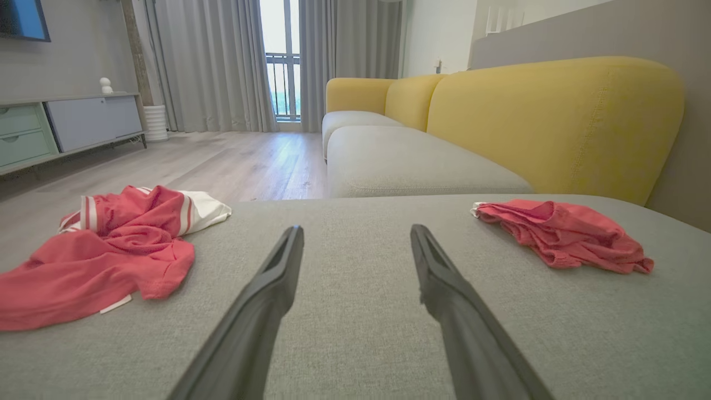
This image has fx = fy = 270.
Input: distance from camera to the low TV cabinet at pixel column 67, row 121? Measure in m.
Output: About 1.683 m.
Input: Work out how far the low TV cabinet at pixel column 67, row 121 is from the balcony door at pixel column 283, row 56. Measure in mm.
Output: About 2476 mm.
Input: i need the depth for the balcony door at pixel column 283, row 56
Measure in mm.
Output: About 3464 mm.
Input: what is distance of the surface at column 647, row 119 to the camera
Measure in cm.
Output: About 63.3 cm.
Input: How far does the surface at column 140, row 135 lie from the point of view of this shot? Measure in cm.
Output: About 251.0 cm.
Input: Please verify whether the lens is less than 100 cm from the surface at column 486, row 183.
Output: Yes.
